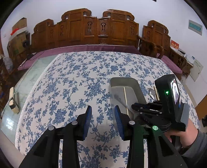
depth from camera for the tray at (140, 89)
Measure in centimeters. 29.9 cm
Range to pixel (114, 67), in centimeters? 47.8 cm
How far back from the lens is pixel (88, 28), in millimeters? 995 mm
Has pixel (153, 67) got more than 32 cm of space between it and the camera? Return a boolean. true
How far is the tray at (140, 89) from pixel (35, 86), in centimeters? 55.4 cm
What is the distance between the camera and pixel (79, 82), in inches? 14.8 in
